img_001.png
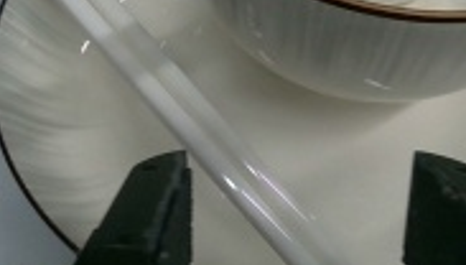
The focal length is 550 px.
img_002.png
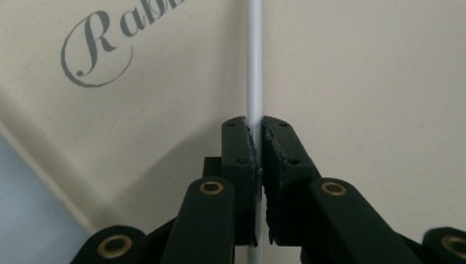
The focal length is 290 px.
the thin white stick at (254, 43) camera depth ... 14 centimetres.
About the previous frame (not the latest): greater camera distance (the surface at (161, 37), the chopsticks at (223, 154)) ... The surface at (161, 37).
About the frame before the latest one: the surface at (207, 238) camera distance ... 16 centimetres.
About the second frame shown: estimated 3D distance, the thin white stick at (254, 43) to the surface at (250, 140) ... 6 centimetres.
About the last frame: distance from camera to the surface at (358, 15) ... 16 centimetres.
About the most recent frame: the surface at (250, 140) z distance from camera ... 9 centimetres.
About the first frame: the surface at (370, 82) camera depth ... 13 centimetres.
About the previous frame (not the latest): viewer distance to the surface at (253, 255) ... 15 centimetres.
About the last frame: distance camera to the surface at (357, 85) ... 14 centimetres.
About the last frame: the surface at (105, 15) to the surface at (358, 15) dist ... 13 centimetres.
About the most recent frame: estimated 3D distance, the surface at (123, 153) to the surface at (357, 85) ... 11 centimetres.
